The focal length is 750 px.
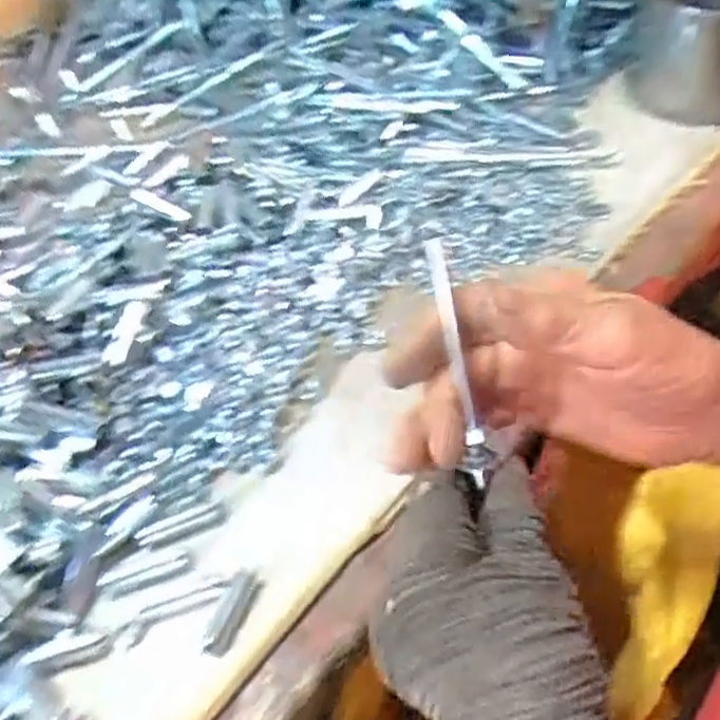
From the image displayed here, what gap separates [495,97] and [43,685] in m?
0.531

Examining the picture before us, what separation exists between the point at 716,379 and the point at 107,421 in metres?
0.304

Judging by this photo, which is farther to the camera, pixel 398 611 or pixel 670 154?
pixel 670 154

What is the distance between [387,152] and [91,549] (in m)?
0.349

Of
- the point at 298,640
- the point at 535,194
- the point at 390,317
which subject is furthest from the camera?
the point at 535,194

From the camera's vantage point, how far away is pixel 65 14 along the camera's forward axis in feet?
2.250

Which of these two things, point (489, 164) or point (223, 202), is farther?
point (489, 164)

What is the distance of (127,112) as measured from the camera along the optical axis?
0.642 metres

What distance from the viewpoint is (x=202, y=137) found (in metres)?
0.556

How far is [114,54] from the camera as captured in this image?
65.3 cm

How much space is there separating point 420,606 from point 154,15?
23.11 inches

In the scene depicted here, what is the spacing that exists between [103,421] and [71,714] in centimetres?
14.7

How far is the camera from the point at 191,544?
0.387 meters

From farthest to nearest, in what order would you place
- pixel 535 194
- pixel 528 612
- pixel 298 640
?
pixel 535 194 → pixel 298 640 → pixel 528 612

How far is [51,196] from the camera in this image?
0.532 m

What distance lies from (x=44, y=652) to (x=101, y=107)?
0.471m

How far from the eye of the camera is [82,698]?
0.335 meters

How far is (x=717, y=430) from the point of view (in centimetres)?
31.1

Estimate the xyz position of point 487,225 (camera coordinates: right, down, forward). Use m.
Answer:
(0.091, -0.096, 0.531)

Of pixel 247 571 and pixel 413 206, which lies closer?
pixel 247 571

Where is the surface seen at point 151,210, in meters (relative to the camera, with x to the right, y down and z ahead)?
(-0.134, -0.096, 0.480)

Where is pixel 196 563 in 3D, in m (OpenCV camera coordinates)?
(-0.083, 0.104, 0.380)

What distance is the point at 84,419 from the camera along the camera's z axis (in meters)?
0.403
